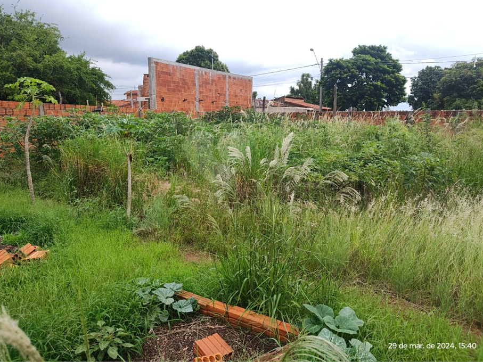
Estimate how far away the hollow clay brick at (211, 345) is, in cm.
151.1
